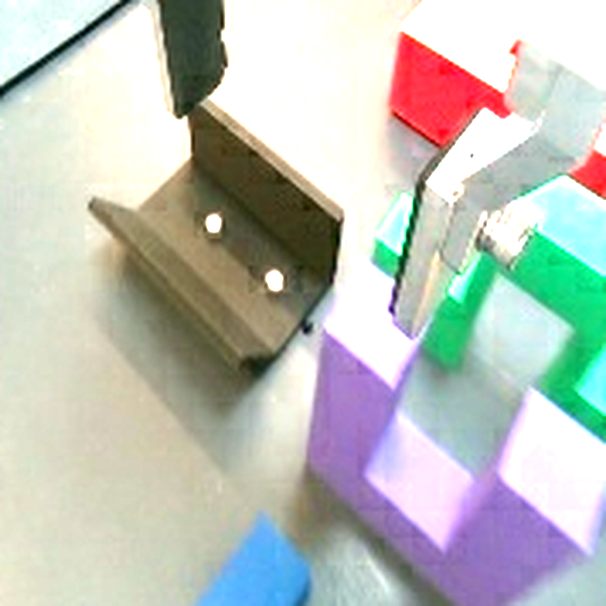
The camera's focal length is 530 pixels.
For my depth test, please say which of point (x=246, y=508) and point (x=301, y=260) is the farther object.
point (x=301, y=260)

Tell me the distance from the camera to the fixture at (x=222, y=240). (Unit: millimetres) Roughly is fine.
331

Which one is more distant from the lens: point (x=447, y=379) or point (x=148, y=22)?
point (x=148, y=22)

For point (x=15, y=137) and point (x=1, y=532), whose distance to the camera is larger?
point (x=15, y=137)

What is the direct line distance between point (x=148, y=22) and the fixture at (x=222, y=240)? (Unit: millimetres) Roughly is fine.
195

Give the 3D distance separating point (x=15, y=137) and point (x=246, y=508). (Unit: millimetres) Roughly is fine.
265

